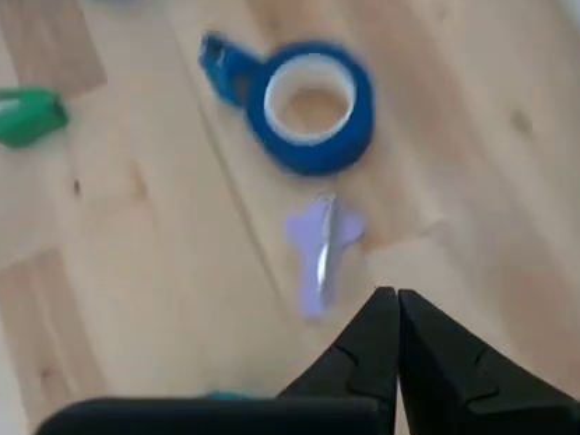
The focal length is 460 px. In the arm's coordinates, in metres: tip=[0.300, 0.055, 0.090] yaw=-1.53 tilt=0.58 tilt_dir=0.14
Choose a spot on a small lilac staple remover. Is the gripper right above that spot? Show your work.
Small lilac staple remover: at (323, 256)
Where the gripper would land: (392, 319)
Gap right in the picture: about -0.034 m
Gap up in the picture: about 0.029 m
Picture right, in the arm's axes = (cos(yaw), sin(yaw)) = (cos(-1.53), sin(-1.53)) = (0.041, -0.999)
Picture up, in the arm's axes = (-sin(yaw), cos(yaw)) = (0.999, 0.041)
Move = gap right * picture right + gap up * picture up = -0.034 * (0.041, -0.999) + 0.029 * (0.999, 0.041) = (0.028, 0.035) m
New position = tip + move = (0.300, 0.055) + (0.028, 0.035) = (0.328, 0.090) m
Distance to move = sqrt(0.028^2 + 0.035^2) = 0.045 m
Lined up (within 0.02 m)? 0.045 >= 0.02, so no
